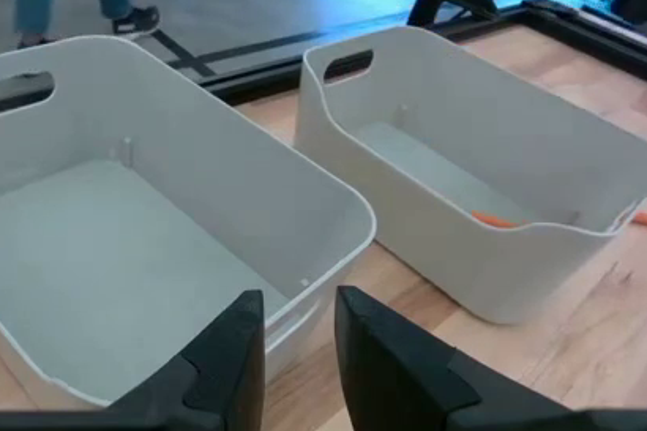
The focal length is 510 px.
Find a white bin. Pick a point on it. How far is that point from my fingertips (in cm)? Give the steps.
Where the fingertips would meet: pixel (297, 311), depth ≈ 11.0 cm
White bin: pixel (450, 139), depth ≈ 38.2 cm
Forward = object depth − fingertip depth = 38.2 − 11.0 = 27.2 cm
Right of the fingertips ≈ 14.0 cm
Down from the fingertips ≈ -8.0 cm
Total distance = √(forward² + right² + down²) = √(27.2² + 14.0² + (-8.0)²) = 31.6 cm
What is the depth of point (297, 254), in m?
0.254
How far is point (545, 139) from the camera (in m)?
0.323
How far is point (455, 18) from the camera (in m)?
0.629
